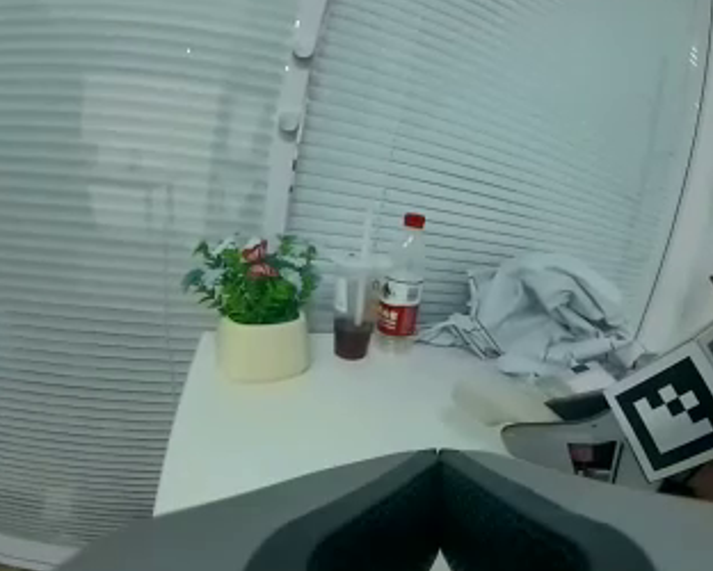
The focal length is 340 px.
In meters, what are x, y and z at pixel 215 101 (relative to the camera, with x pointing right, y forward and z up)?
(-0.209, 0.461, 0.256)

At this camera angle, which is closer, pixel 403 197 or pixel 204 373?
pixel 204 373

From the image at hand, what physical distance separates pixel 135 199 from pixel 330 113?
31.3 cm

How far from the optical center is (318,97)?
49.2cm

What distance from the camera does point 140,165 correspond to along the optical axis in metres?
0.468

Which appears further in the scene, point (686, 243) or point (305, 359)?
point (686, 243)

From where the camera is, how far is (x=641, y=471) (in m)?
0.143

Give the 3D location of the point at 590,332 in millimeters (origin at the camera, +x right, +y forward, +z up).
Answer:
(420, 529, -90)

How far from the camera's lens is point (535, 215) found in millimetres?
643

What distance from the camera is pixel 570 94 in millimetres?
565

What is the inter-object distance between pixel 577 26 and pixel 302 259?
28.40 inches

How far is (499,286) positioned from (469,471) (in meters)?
0.552

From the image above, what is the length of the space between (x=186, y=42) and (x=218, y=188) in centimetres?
21.4

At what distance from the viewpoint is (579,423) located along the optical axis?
203 mm

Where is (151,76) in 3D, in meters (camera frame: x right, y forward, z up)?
(-0.300, 0.429, 0.284)

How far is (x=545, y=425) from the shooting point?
0.223 m

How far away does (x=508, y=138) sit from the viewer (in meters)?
0.573

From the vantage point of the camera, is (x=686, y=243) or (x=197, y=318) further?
(x=686, y=243)

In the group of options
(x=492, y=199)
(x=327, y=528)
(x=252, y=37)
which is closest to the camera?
(x=327, y=528)

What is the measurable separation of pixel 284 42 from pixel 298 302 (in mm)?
372

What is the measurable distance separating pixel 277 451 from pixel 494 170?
0.571 m

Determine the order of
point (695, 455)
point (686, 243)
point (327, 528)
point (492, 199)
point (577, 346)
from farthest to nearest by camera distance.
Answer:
1. point (686, 243)
2. point (492, 199)
3. point (577, 346)
4. point (695, 455)
5. point (327, 528)

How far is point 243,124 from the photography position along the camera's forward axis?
0.479 m
